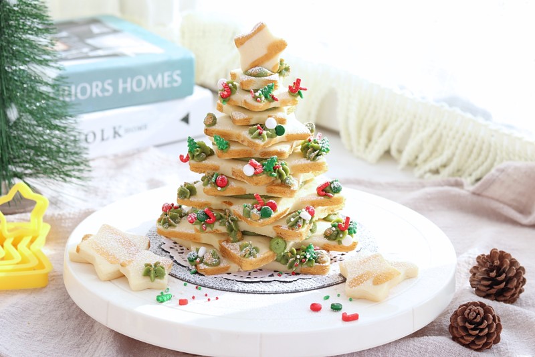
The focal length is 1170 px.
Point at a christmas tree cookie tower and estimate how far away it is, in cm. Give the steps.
Pixel: (259, 177)
Edges: (257, 25), (259, 266)
Apparent span = sqrt((259 - 257)^2 + (266 - 25)^2) = 241 px
Real span ≈ 18.2 cm
Distance from the camera = focal length * real span / apparent span = 1170 * 18.2 / 241 = 88.4 cm
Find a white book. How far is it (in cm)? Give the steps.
Pixel: (144, 124)
Edges: (81, 138), (212, 108)
Apparent span = sqrt((212 - 81)^2 + (138 - 108)^2) = 134 px
Real span ≈ 15.2 cm
Distance from the camera = focal length * real span / apparent span = 1170 * 15.2 / 134 = 132.7 cm
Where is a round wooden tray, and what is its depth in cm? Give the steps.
Pixel: (280, 309)
Edges: (71, 296), (454, 285)
Apparent span = sqrt((454 - 71)^2 + (296 - 285)^2) = 383 px
Real span ≈ 27.6 cm
Distance from the camera = focal length * real span / apparent span = 1170 * 27.6 / 383 = 84.3 cm
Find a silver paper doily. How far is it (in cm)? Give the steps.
Pixel: (257, 275)
Edges: (151, 249), (376, 251)
Apparent span = sqrt((376 - 151)^2 + (251 - 249)^2) = 225 px
Real span ≈ 16.9 cm
Distance from the camera = focal length * real span / apparent span = 1170 * 16.9 / 225 = 87.9 cm
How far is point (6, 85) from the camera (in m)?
1.065
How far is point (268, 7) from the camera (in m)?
1.380
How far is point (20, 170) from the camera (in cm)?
113.4
